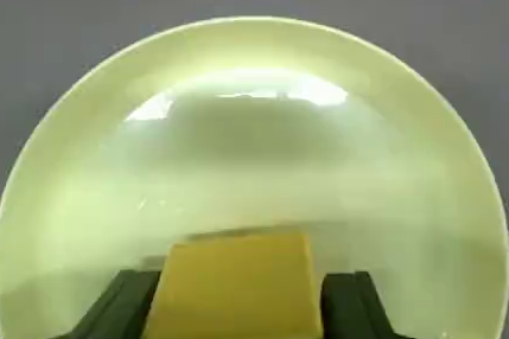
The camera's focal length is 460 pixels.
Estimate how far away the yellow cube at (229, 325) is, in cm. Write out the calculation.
Physical span ~ 4.5 cm
Opposite edges: (145, 325), (322, 325)
Apparent span = 322 - 145 = 177 px
Depth = focal length * physical span / apparent span = 460 * 4.5 / 177 = 11.7 cm
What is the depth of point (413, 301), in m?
0.18
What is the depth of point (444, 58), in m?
0.18
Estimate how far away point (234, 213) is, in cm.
17.8
